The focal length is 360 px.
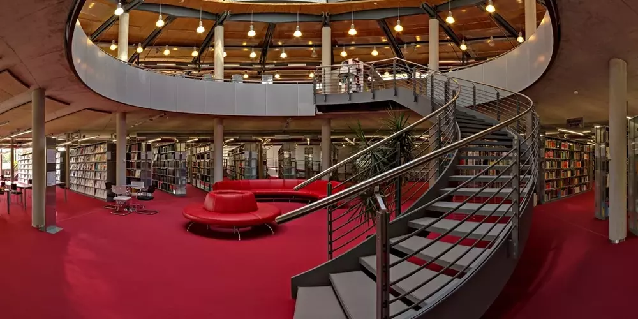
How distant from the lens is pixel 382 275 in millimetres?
2008

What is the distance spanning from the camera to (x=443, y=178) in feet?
14.0

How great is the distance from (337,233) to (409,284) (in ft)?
13.9

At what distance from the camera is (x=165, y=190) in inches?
597

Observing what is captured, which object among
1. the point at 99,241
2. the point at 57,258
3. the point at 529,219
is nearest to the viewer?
the point at 529,219

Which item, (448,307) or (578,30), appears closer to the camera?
(448,307)

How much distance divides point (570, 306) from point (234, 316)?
2.95 metres

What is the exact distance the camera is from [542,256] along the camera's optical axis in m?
4.39

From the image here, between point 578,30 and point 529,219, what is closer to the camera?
point 529,219

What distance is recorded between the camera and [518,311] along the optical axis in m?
3.08

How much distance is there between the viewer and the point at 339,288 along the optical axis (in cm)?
292

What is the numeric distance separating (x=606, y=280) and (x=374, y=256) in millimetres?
2408

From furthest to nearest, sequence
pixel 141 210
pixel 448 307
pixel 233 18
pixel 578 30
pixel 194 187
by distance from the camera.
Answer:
pixel 194 187, pixel 233 18, pixel 141 210, pixel 578 30, pixel 448 307

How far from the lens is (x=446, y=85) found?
842cm

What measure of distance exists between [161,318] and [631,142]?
6711mm

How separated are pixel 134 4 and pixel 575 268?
12711 mm

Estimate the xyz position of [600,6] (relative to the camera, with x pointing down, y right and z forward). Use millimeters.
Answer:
(-1528, 2805, 3572)

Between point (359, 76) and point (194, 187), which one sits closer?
point (359, 76)

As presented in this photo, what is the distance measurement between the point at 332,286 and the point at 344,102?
779 cm

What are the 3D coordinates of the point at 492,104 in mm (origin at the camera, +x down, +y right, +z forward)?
(-1477, 4689, 9711)

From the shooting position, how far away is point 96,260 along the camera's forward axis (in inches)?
196

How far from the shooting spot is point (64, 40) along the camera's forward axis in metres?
4.57

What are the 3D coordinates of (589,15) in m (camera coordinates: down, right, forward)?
(-1.53, 2.87, 3.81)
